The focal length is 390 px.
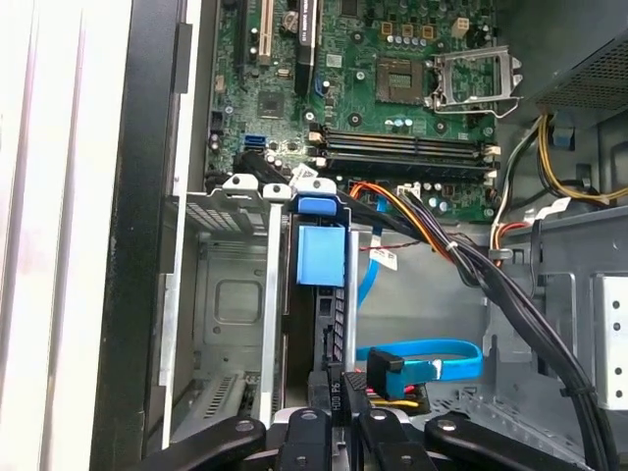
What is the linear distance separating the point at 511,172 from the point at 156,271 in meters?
0.306

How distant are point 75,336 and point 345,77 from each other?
1.013 ft

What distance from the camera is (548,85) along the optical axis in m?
0.286

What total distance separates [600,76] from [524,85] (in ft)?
0.172

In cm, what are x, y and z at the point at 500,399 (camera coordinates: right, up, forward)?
(15.4, -12.9, 31.4)

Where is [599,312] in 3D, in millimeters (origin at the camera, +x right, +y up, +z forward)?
(136, -34, 182)

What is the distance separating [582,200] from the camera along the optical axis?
0.293 m

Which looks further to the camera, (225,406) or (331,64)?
(331,64)

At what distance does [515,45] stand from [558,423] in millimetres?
295

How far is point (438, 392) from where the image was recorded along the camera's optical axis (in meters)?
0.325

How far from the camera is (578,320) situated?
23.4cm

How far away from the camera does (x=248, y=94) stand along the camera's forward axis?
0.322 meters

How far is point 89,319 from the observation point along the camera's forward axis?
311 millimetres

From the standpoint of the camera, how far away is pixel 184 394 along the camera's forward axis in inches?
9.93

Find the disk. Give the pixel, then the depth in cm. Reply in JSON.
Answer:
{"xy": [330, 324], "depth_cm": 17.7}

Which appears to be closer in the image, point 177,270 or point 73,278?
point 177,270

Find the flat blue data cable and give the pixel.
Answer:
[458, 368]

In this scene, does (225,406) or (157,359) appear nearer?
(157,359)

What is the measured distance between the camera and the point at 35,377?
30.3 cm
